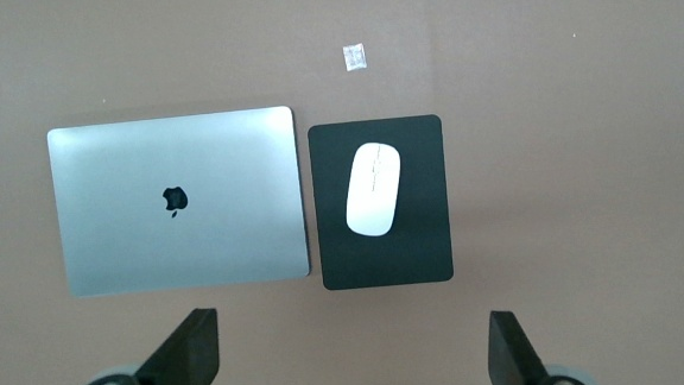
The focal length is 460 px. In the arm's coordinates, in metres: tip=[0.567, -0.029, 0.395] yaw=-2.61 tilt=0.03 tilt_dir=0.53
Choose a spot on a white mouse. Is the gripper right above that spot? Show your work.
White mouse: at (375, 169)
Spot straight below the gripper: (384, 170)
Error right in the picture ≈ -0.012 m
Error up in the picture ≈ 0.002 m
Picture right, in the arm's axes = (cos(yaw), sin(yaw)) = (cos(-2.61), sin(-2.61)) = (-0.862, -0.507)
Picture up, in the arm's axes = (-sin(yaw), cos(yaw)) = (0.507, -0.862)
Move = error right × picture right + error up × picture up = -0.012 × (-0.862, -0.507) + 0.002 × (0.507, -0.862) = (0.011, 0.004) m
Target = tip + move = (0.567, -0.029) + (0.011, 0.004) = (0.578, -0.025) m
Distance to move = √(0.011² + 0.004²) = 0.012 m
Lined up (within 0.02 m)? 0.012 < 0.02, so yes
